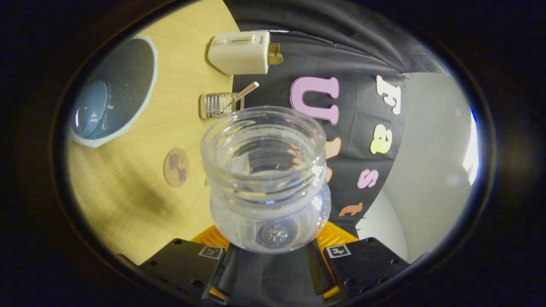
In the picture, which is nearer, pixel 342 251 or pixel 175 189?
pixel 342 251

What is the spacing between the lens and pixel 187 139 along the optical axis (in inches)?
10.43

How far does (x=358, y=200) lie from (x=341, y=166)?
46.2 centimetres

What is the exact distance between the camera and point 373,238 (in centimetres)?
6.4

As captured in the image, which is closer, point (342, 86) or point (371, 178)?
point (342, 86)

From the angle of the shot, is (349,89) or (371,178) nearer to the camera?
(349,89)

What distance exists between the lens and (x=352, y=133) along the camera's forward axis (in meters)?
0.812

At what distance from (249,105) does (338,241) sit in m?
0.784

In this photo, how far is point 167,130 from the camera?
0.633 ft

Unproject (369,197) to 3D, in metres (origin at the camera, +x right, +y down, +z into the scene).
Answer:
(0.844, 0.404, 1.027)

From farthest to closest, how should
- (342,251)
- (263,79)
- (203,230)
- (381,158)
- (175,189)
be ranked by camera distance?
(381,158)
(263,79)
(203,230)
(175,189)
(342,251)

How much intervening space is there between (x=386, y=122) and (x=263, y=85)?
0.937 metres

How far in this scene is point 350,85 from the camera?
27.82 inches

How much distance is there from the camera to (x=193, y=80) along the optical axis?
0.777 feet

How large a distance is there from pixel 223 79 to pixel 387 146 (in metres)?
1.196

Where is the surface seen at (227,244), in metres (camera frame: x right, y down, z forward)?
(-0.035, 0.071, 0.078)

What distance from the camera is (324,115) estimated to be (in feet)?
2.512

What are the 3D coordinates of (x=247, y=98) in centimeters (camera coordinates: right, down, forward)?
(-16.3, -38.8, 70.1)

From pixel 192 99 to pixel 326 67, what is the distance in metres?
0.824

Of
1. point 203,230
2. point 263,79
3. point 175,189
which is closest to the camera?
point 175,189

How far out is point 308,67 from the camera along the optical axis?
25.86 inches

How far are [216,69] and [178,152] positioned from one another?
1.146 feet

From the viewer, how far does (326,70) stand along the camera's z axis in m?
0.668
